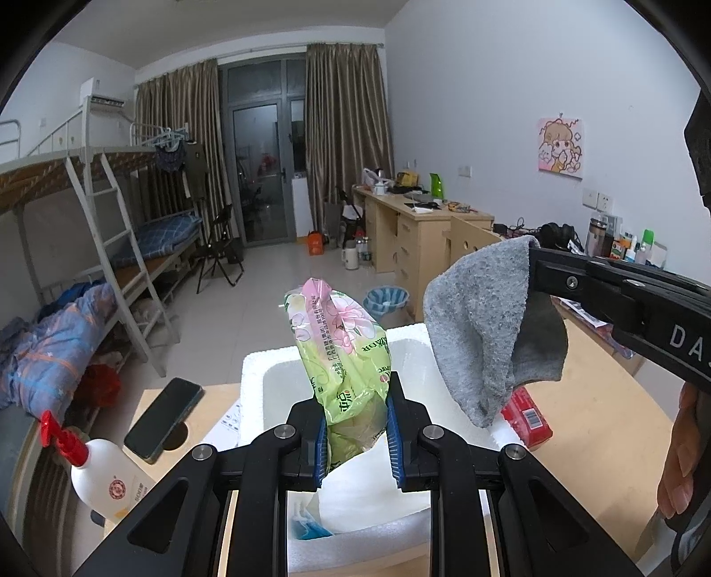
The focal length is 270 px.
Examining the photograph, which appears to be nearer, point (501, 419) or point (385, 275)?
point (501, 419)

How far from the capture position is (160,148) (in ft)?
5.475

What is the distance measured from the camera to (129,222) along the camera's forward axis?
3.999ft

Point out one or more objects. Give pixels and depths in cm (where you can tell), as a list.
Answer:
- black phone [162,417]: 31.8 cm
- white foam box [253,382]: 19.8 cm
- wooden table [591,409]
- grey sock [480,329]: 11.4 cm
- red packet [527,415]: 28.6 cm

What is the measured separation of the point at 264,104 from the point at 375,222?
7.468ft

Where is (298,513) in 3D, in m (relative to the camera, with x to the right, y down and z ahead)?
(-0.043, 0.151, 0.157)

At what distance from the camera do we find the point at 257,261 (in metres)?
3.015

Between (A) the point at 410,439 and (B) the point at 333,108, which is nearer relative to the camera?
(A) the point at 410,439

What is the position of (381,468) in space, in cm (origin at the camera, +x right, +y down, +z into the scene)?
(2.3, 15.2, 23.0)

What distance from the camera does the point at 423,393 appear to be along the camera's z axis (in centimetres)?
24.6

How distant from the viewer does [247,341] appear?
1708mm

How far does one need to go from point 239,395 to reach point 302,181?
10.911 ft

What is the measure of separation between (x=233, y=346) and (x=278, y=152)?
8.599 ft

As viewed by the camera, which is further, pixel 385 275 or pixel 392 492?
pixel 385 275

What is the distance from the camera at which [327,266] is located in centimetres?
277.7

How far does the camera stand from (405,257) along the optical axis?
1797mm

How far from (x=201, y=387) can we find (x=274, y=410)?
0.872ft

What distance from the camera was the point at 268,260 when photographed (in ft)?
9.857
